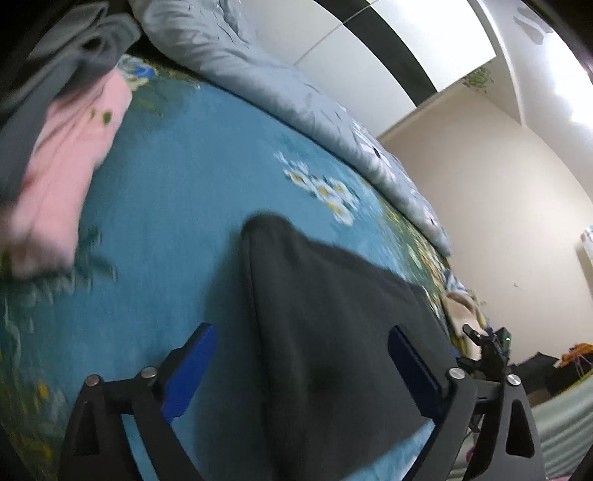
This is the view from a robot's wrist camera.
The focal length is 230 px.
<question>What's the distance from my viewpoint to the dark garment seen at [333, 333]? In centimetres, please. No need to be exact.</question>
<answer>Maybe 17 centimetres.</answer>
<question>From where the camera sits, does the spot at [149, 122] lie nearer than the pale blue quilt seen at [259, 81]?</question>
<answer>Yes</answer>
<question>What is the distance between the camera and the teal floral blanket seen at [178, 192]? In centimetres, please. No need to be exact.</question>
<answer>About 19 centimetres.</answer>
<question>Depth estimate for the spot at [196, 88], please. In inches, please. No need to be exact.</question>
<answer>Its depth is about 12 inches.</answer>
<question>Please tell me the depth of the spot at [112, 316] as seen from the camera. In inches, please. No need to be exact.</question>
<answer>The depth is 4 inches.</answer>
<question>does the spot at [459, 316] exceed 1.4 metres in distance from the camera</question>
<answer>No</answer>
